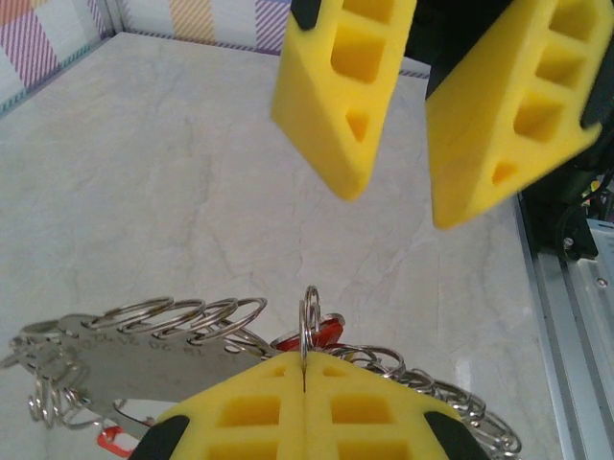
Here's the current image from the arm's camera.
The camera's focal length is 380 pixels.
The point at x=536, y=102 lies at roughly 3.3 inches from the camera.
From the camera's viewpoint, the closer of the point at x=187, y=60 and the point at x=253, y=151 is the point at x=253, y=151.
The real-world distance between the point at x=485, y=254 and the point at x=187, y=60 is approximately 23.0 inches.
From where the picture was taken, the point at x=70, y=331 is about 4.9 inches away.
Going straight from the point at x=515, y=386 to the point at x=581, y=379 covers 2.5 inches.
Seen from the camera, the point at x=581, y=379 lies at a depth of 12.9 inches.
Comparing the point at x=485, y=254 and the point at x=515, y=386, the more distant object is the point at x=485, y=254.
